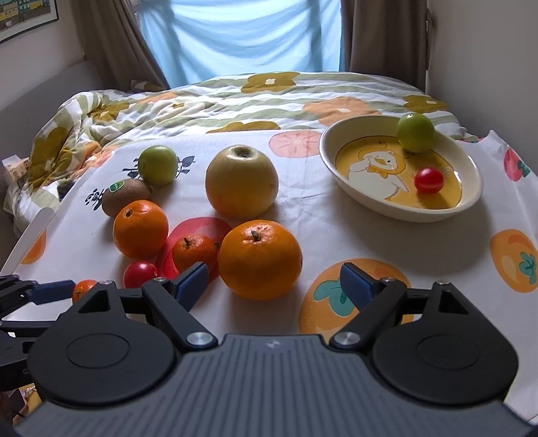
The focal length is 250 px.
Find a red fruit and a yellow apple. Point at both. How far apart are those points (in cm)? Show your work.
Red fruit: pixel (139, 272), depth: about 17.7 cm
Yellow apple: pixel (241, 178), depth: about 21.5 cm
Gap in the image plane: about 11.3 cm
Depth gap = 21.5 - 17.7 = 3.8 cm
Distance = sqrt(gap in the image plane^2 + depth gap^2) = sqrt(11.3^2 + 3.8^2) = 11.9 cm
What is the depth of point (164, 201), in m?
0.273
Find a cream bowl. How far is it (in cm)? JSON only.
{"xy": [342, 132], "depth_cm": 30.3}
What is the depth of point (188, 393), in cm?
3.7
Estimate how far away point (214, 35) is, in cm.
126.8
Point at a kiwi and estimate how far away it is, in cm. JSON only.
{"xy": [124, 192], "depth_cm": 24.4}
